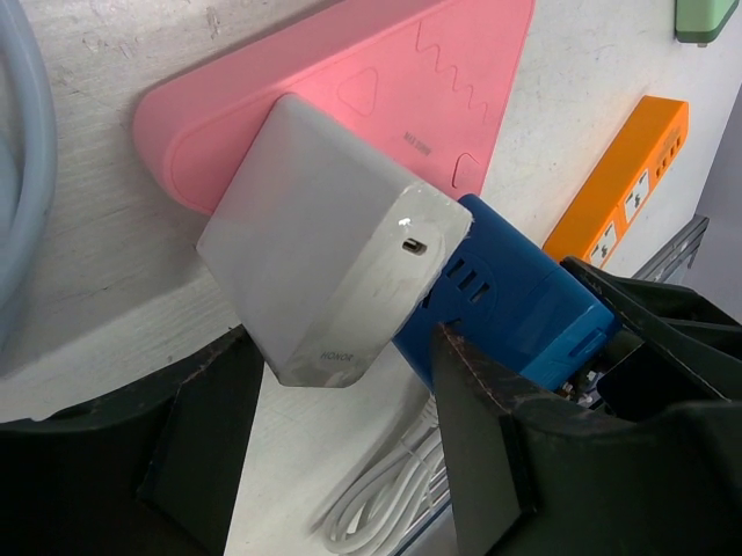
the on-screen vertical direction for getting the green plug to the white charger is down
Vertical direction of the blue plug adapter from the pink power strip in the frame: down
Measured against the white charger, the blue plug adapter falls to the right in the image.
As seen in the photo, from the gripper the green plug is off to the right.
The gripper backs away from the pink power strip by moving to the left.
